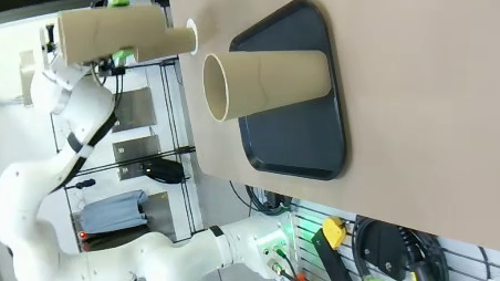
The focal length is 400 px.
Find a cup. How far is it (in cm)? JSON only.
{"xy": [246, 84], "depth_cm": 45.7}
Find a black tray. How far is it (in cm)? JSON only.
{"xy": [298, 139], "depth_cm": 64.4}
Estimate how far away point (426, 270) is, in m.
0.571
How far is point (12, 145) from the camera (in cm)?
381.3
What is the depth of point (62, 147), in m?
4.025
